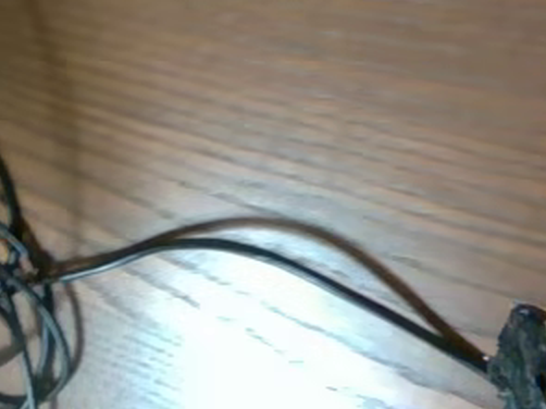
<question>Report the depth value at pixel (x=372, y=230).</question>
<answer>~225 millimetres</answer>
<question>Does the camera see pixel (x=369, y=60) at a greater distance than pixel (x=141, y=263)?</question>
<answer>no</answer>
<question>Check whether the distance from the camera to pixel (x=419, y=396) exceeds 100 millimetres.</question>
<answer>yes</answer>
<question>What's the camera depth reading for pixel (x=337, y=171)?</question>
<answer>~222 millimetres</answer>
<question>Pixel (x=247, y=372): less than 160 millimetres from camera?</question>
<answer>no</answer>
